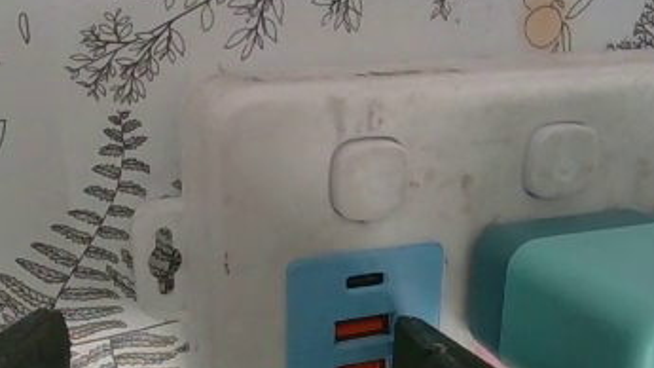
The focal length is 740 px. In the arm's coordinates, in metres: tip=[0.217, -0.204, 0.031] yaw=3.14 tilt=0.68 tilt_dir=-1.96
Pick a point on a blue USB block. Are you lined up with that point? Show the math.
Blue USB block: pixel (347, 298)
Where the gripper would land, going straight down: (226, 328)
Gap right in the picture ≈ 0.022 m
Gap up in the picture ≈ 0.007 m
Picture right, in the arm's axes = (cos(yaw), sin(yaw)) = (cos(3.14), sin(3.14)) = (-1.000, 0.002)
Picture up, in the arm's axes = (-sin(yaw), cos(yaw)) = (-0.002, -1.000)
Move = gap right * picture right + gap up * picture up = 0.022 * (-1.000, 0.002) + 0.007 * (-0.002, -1.000) = (-0.022, -0.007) m
Target = tip + move = (0.217, -0.204) + (-0.022, -0.007) = (0.195, -0.211) m
Length of the move = sqrt((-0.022)^2 + (-0.007)^2) = 0.023 m
Lined up (within 0.02 m)? 0.023 >= 0.02, so no
